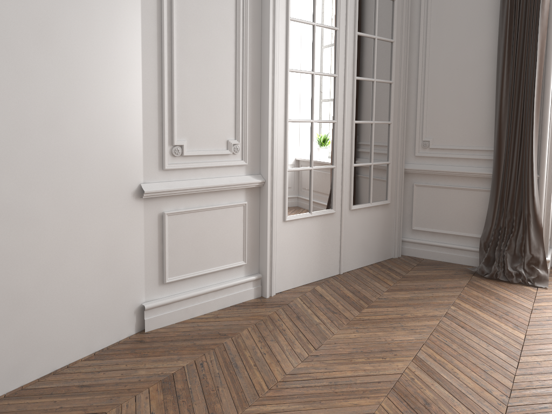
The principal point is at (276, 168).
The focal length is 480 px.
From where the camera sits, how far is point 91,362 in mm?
2277

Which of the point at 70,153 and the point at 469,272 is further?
the point at 469,272

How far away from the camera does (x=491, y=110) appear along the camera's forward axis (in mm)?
3807

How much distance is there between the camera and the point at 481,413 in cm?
191

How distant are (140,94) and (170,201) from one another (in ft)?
2.04

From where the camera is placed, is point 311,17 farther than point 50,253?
Yes

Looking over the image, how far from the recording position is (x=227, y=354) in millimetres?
2375

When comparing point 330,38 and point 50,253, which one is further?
point 330,38

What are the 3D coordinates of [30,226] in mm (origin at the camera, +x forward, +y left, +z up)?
(2058, 1058, -250)

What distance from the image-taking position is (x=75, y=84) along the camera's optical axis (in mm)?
2199

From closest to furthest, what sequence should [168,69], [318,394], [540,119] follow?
[318,394] → [168,69] → [540,119]

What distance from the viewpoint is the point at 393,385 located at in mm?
2109

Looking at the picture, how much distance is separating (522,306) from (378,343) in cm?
117

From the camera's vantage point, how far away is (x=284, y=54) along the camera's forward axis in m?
3.12

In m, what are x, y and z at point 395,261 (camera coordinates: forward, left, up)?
(4.05, -1.02, -0.79)

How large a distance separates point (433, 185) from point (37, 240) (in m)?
3.11

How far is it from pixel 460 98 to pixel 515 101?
432 mm

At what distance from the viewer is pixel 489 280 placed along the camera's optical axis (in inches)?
141

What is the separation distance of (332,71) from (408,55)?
104 centimetres

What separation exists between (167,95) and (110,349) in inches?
53.6

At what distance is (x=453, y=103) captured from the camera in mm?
3954

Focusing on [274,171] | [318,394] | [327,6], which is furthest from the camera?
[327,6]

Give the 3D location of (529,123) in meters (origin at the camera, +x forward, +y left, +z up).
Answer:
(3.57, -1.90, 0.34)
